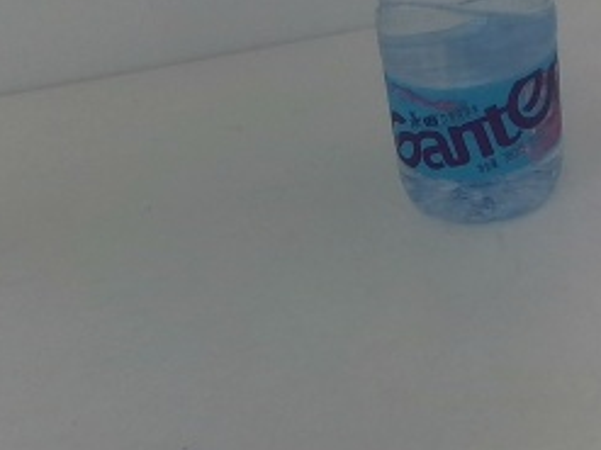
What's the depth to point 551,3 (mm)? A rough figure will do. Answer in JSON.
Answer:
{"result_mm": 401}
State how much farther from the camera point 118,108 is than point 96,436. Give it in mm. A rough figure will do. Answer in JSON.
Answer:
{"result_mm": 222}
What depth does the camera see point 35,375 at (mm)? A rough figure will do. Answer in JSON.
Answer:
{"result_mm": 403}
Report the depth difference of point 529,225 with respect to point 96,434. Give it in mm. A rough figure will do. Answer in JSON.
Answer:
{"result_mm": 59}
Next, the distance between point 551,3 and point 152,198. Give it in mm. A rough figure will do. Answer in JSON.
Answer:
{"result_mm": 197}
